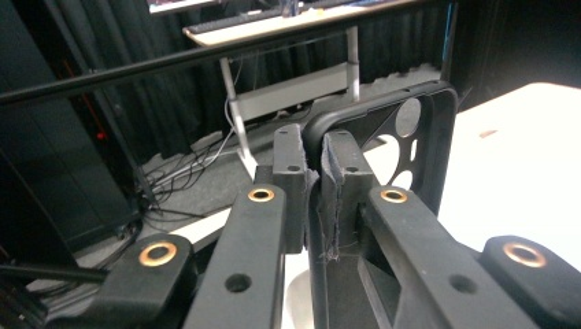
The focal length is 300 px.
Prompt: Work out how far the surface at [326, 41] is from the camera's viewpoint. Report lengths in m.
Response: The camera is 2.054 m from the surface at [326, 41].

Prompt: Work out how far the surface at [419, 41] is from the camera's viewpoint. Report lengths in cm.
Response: It's 239.1 cm away.

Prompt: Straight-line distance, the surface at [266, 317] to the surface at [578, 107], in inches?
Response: I'd say 24.3 in.

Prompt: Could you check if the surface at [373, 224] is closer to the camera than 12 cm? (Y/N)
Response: Y.

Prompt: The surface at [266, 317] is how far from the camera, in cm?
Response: Depth: 4.6 cm.

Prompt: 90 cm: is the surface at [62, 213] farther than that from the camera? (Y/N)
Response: Y.

